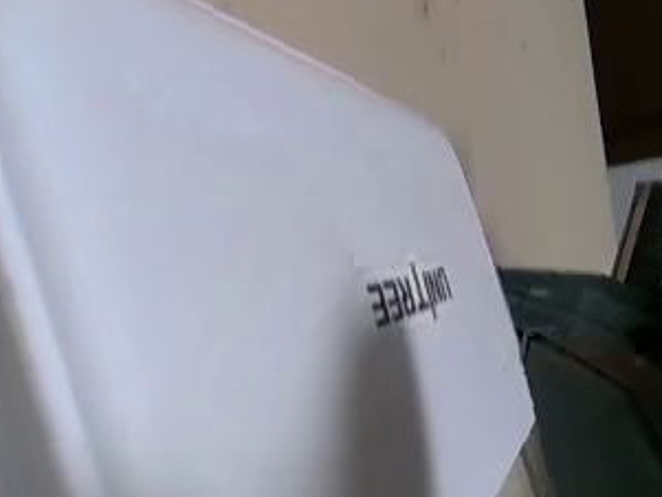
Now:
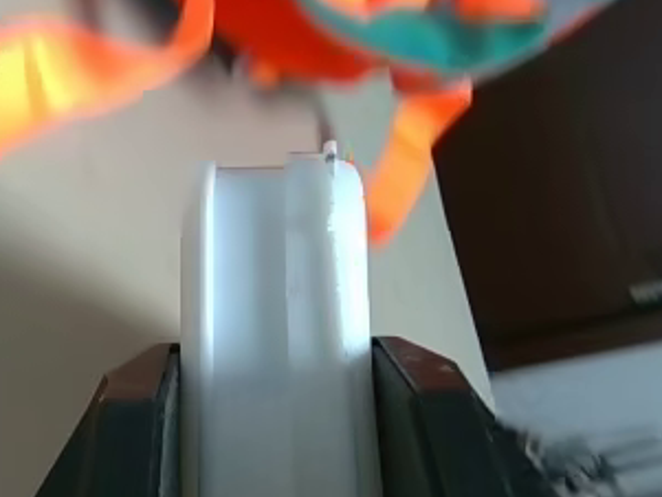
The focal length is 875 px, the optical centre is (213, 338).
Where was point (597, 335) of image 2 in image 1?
out of view
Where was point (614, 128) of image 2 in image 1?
out of view
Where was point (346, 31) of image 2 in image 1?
out of view
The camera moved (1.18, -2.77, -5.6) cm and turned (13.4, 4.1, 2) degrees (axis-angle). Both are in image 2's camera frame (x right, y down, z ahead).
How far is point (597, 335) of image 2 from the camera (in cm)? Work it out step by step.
Match in image 1: out of view, so can't triangulate
Depth ≈ 229.3 cm
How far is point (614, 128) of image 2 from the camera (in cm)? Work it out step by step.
Match in image 1: out of view, so can't triangulate
Depth ≈ 220.1 cm
